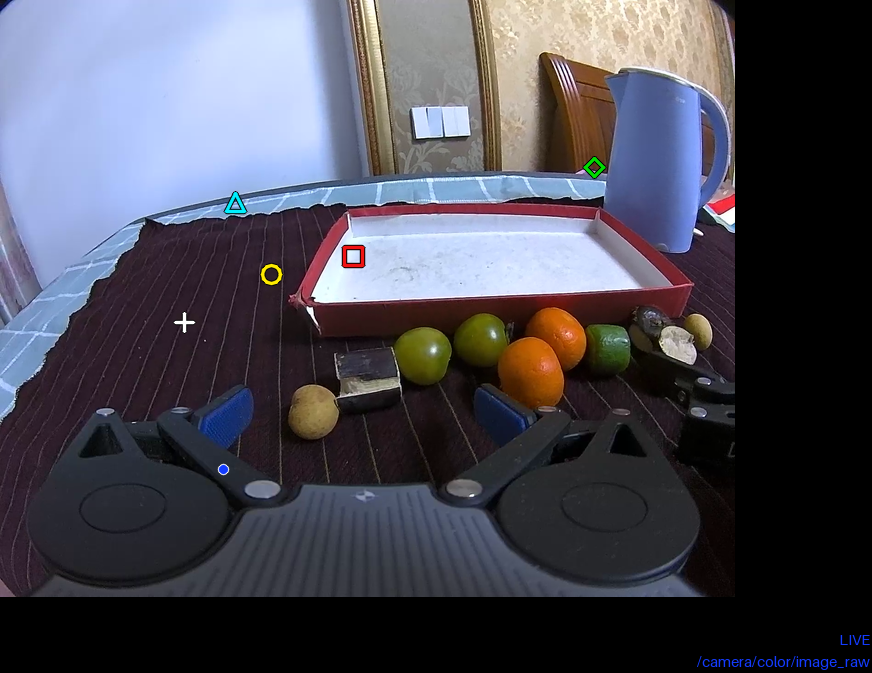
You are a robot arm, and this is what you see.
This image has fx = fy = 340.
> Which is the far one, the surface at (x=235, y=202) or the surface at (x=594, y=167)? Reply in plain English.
Between the surface at (x=235, y=202) and the surface at (x=594, y=167), the one lying at greater depth is the surface at (x=594, y=167).
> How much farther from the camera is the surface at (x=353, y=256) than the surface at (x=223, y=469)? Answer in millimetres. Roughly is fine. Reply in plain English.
Measured from the camera, the surface at (x=353, y=256) sits behind the surface at (x=223, y=469) by 290 millimetres.
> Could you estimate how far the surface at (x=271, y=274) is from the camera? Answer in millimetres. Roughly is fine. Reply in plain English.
In this image, the depth of the surface at (x=271, y=274) is roughly 352 millimetres.
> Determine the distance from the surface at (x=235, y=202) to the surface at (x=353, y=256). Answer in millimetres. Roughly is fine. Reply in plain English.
The straight-line distance between the surface at (x=235, y=202) and the surface at (x=353, y=256) is 437 millimetres.
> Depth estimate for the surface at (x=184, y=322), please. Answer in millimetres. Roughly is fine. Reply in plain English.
From the lens, the surface at (x=184, y=322) is about 294 millimetres away.
